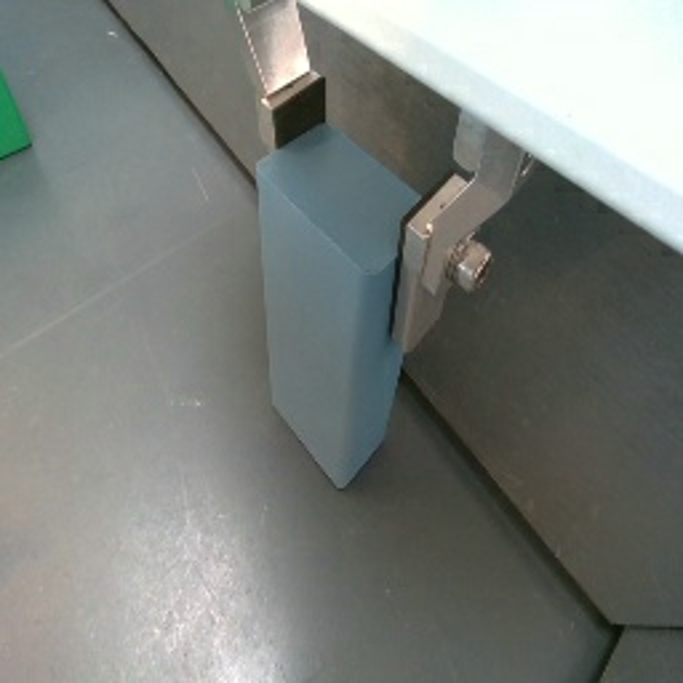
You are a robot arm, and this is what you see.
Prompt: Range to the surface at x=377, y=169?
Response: 13.0 centimeters

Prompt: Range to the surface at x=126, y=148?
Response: 28.1 centimeters

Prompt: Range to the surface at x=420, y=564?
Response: 17.8 centimeters

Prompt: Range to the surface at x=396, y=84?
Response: 21.6 centimeters

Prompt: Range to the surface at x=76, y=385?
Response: 19.9 centimeters

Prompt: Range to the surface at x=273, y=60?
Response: 12.5 centimeters

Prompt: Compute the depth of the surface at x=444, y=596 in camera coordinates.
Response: 17.3 centimeters

